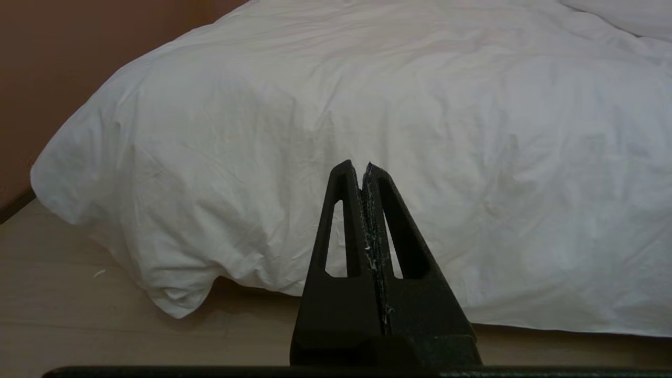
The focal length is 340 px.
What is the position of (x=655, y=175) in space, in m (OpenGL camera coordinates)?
(0.486, 0.024, -0.510)

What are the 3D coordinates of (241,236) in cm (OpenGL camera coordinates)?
(-16.1, -7.7, -57.3)

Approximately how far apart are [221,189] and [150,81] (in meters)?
0.23

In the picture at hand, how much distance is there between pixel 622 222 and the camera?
0.52 m

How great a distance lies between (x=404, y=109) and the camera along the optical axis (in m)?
0.54

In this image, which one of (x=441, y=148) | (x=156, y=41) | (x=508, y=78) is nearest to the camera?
(x=441, y=148)

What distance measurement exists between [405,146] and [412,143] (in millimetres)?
13

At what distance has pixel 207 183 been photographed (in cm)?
55.2

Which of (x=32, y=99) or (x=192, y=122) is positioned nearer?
(x=192, y=122)

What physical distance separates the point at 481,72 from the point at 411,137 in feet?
0.63

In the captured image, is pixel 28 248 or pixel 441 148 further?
pixel 28 248

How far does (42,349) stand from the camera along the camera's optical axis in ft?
2.57

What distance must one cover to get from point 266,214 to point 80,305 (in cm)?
68.7

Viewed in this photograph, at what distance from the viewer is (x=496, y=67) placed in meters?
0.60

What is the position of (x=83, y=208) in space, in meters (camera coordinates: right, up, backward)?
(-0.507, -0.036, -0.672)

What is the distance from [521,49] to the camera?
2.283ft

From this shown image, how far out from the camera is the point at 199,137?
55.7 cm

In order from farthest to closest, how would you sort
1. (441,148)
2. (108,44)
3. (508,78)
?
1. (108,44)
2. (508,78)
3. (441,148)

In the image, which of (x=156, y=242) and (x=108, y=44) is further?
(x=108, y=44)

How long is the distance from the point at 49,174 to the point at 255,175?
43.6 cm

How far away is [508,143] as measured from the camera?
522 mm

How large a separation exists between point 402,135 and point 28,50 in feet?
4.60

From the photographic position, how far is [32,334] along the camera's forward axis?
0.81 meters
